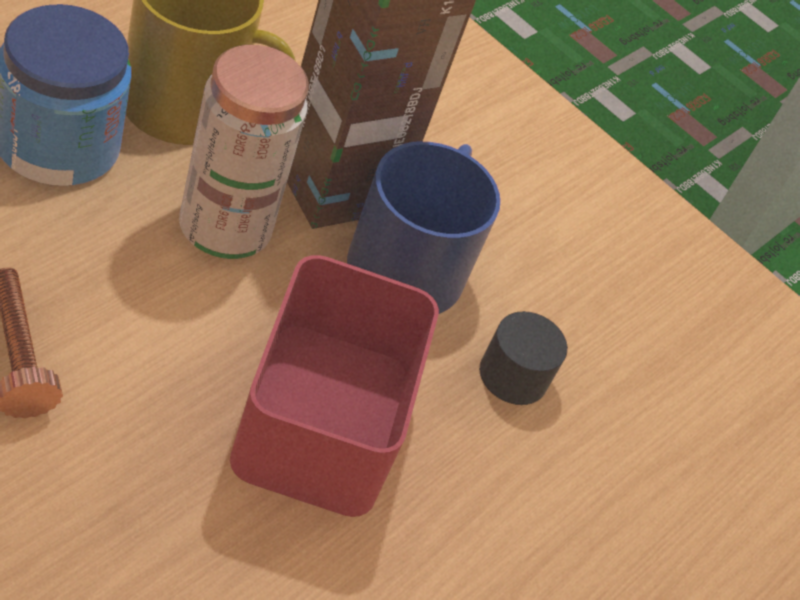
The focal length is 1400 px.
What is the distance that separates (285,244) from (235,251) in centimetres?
4.7

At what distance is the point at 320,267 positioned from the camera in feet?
2.98

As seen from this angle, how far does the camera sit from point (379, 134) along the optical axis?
0.96m

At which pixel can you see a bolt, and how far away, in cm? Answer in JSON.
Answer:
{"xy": [25, 378], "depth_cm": 83.3}

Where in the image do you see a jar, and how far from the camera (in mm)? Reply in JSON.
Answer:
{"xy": [243, 150], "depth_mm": 892}

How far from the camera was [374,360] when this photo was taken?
0.95m

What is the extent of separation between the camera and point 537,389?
953 mm

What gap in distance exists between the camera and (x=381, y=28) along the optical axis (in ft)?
2.88

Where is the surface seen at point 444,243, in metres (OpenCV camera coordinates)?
(0.029, -0.037, 0.929)

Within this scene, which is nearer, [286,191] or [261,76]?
[261,76]

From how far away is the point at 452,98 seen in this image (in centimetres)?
114.7

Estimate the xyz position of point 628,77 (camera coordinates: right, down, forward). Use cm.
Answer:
(37.8, -36.8, 232.2)

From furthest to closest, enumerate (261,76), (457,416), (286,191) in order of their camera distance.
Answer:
(286,191)
(457,416)
(261,76)

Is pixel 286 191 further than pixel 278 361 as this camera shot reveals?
Yes

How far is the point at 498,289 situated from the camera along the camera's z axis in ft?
3.37

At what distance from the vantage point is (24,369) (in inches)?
32.95

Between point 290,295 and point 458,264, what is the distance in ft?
0.41

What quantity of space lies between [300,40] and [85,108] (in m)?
0.27

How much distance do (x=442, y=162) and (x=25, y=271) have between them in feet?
0.97
